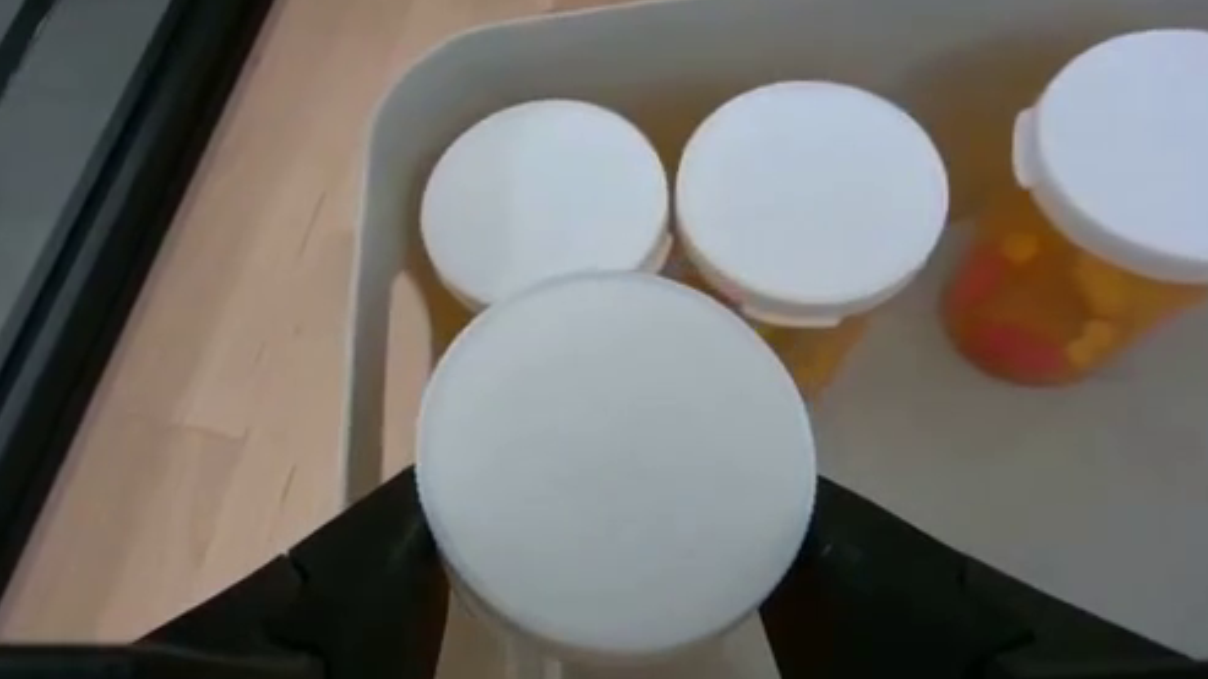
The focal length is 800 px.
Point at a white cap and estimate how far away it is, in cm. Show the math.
Location: (613, 440)
Opposite edges: (432, 526), (802, 403)
Size in pixels = sqrt((802 - 432)^2 + (526 - 403)^2) = 390 px
Real size: about 4.4 cm
Distance = focal length * real size / size in pixels = 800 * 4.4 / 390 = 9.0 cm
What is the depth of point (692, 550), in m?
0.085
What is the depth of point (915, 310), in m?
0.188
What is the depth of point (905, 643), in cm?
7.5
